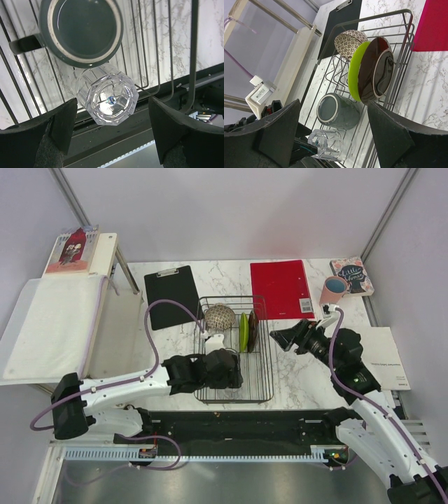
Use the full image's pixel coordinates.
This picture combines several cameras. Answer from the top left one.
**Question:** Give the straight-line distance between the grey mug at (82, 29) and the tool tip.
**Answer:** 7.9 centimeters

